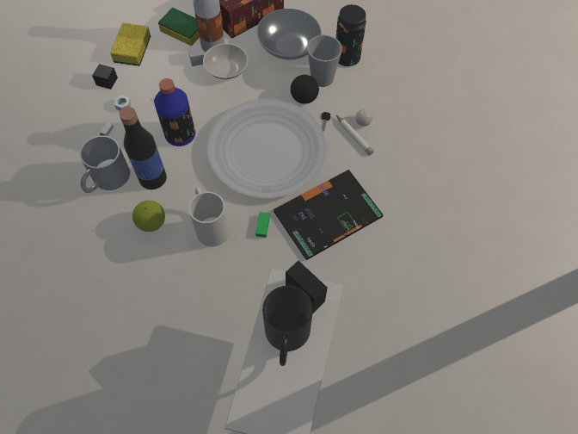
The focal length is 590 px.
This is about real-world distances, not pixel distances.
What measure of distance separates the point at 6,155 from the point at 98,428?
64.3 cm

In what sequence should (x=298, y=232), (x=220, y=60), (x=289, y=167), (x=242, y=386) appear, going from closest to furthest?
1. (x=242, y=386)
2. (x=298, y=232)
3. (x=289, y=167)
4. (x=220, y=60)

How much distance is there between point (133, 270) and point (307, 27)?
0.746m

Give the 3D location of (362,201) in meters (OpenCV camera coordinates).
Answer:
(0.161, -0.035, 1.274)

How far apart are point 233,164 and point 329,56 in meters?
0.362

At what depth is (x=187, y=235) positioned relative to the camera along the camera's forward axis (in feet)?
4.088

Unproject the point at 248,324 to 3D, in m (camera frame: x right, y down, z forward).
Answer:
(-0.080, 0.210, 1.158)

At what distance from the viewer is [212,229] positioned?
3.820 feet

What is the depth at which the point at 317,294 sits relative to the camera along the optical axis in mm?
958

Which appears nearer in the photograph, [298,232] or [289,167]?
[298,232]

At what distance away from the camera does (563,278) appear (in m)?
1.201

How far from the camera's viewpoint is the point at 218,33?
1423 millimetres

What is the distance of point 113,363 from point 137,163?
0.393m

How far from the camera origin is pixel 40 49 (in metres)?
1.476

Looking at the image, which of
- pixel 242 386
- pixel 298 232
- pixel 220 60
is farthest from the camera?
pixel 220 60

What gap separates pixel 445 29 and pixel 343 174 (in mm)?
535

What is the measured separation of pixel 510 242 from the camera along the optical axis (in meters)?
1.239

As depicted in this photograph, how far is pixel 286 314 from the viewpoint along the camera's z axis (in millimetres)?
1015

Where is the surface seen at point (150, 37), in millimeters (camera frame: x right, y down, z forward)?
(-346, -451, 1498)

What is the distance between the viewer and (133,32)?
146.0cm

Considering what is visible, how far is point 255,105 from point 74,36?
20.00 inches

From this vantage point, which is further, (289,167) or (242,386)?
(289,167)
